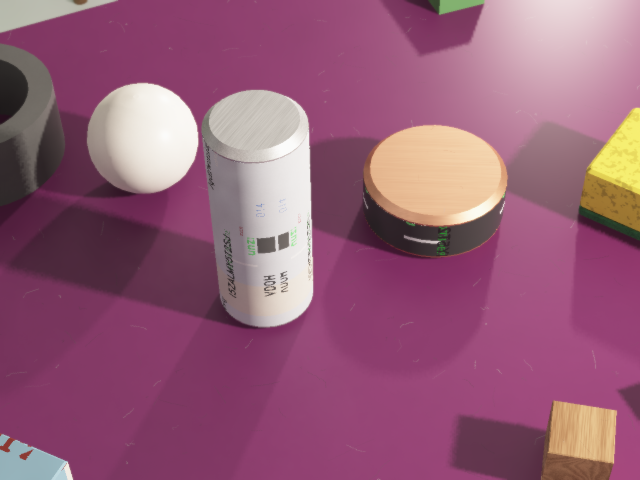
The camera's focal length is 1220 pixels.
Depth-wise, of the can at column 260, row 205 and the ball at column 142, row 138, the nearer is the can.
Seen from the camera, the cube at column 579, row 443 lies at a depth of 592 millimetres.
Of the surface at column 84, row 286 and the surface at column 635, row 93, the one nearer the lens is the surface at column 84, row 286.
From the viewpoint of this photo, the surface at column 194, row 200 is 753 millimetres away.
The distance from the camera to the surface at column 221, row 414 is 644 millimetres.
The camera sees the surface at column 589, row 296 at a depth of 696 millimetres.
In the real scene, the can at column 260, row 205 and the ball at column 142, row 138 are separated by 132 millimetres, point to point.
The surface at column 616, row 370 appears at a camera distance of 660 millimetres.
